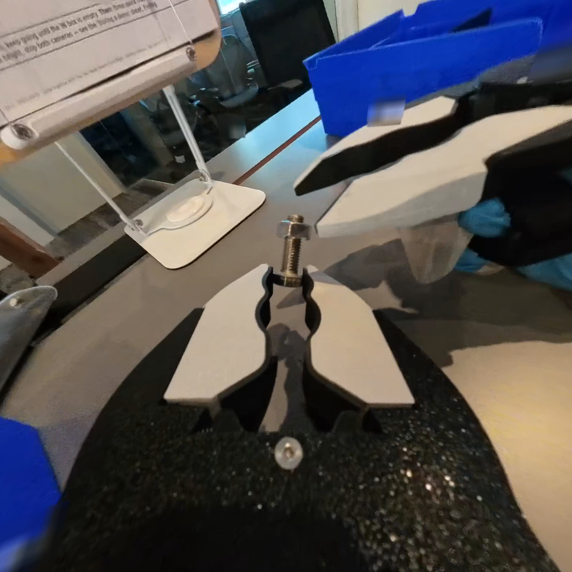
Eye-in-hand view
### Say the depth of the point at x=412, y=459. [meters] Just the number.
0.049

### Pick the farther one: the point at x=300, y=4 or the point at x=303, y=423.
point at x=300, y=4

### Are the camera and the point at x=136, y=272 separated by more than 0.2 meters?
yes

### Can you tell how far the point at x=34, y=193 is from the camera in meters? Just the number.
2.609

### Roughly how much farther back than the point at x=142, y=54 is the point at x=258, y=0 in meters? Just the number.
0.880

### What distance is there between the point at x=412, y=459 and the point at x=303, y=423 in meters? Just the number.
0.108

